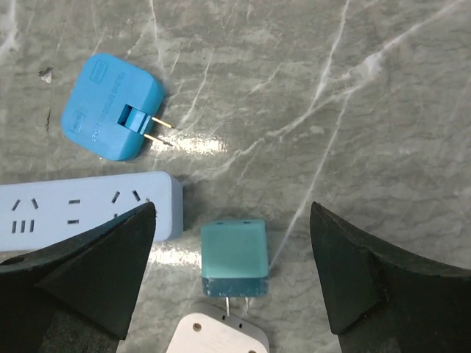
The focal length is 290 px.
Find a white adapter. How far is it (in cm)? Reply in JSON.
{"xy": [207, 330], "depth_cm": 18.8}
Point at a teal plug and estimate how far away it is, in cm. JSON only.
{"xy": [234, 253], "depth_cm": 17.5}
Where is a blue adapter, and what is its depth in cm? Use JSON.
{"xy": [115, 101], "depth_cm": 19.3}
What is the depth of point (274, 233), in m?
0.199
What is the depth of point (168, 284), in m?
0.208
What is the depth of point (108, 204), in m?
0.179
